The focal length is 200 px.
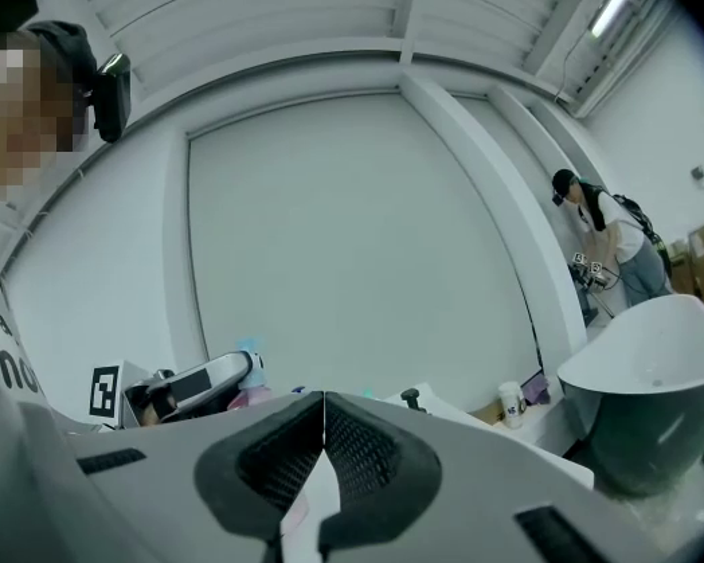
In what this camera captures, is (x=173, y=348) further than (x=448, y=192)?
No

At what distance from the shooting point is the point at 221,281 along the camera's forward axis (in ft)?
2.483

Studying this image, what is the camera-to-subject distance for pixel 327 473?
329 millimetres

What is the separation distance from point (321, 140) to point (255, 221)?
0.596 metres

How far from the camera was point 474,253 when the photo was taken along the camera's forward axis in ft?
3.018

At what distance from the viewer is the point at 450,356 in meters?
0.788

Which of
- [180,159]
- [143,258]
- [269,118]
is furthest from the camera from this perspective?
[269,118]

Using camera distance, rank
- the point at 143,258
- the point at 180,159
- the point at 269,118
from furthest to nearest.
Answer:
the point at 269,118 → the point at 180,159 → the point at 143,258

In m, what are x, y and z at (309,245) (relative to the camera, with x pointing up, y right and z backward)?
(0.154, -0.176, -0.834)

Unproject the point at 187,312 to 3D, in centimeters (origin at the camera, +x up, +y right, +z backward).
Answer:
(-11.8, -65.5, -65.3)

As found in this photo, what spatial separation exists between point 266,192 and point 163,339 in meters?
0.767

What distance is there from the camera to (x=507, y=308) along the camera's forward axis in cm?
87.7

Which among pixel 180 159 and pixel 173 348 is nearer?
pixel 173 348

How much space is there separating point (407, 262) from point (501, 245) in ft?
1.870

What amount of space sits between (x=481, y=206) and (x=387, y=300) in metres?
0.769

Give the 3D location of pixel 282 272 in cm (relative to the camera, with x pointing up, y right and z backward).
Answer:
(4.0, -28.1, -79.4)

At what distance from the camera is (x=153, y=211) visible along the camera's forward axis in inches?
24.51

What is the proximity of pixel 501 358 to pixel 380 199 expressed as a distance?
36.78 inches

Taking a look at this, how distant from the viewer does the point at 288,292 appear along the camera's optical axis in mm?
777

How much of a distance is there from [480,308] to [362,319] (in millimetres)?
553

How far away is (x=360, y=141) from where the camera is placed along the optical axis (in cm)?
101.7

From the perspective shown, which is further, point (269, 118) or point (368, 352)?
point (269, 118)

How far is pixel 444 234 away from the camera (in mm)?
921
